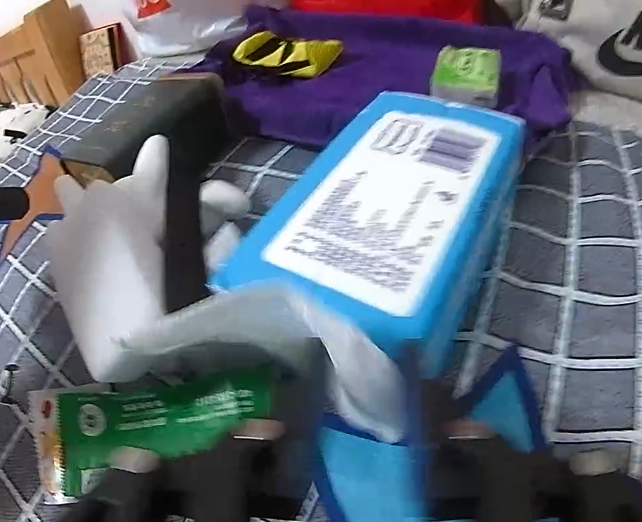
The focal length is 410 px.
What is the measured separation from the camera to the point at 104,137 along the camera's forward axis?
0.25 m

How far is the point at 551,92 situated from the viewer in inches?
9.88

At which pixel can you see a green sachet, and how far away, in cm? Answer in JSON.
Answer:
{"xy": [157, 419], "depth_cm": 15.8}

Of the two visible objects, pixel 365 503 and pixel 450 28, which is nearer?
pixel 365 503

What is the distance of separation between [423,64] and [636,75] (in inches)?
8.41

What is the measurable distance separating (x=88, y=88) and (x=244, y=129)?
1.171 feet

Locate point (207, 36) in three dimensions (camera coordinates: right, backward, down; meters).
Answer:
(-0.152, -0.452, -0.281)

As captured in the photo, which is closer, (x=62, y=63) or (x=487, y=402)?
(x=487, y=402)

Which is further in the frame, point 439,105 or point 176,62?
point 176,62

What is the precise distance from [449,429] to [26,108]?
59.98 inches

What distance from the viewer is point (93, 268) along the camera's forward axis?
0.510ft

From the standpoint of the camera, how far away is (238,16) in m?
0.44

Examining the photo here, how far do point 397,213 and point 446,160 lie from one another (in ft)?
0.13

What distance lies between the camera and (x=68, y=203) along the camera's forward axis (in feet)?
0.64

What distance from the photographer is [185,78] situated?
290 millimetres

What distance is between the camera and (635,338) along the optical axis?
0.488ft

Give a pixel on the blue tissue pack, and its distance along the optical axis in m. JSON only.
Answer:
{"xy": [389, 220], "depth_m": 0.160}

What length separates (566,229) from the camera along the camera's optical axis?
0.686 ft

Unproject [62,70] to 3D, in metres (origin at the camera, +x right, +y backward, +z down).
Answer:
(-0.659, -0.789, -0.458)
